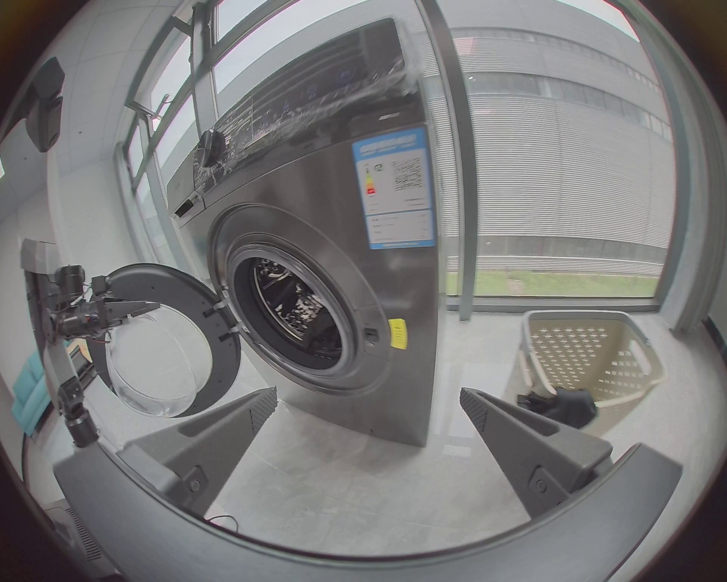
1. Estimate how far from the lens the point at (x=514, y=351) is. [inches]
Maybe 26.8 inches.
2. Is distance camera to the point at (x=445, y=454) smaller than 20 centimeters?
no
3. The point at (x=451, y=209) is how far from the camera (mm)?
Its depth is about 761 millimeters.
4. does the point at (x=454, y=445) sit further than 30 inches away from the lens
no
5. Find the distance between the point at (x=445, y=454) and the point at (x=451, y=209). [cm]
Roughly 89.1 centimeters in a straight line.
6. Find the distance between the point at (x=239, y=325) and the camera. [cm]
Close to 46.2 centimeters.
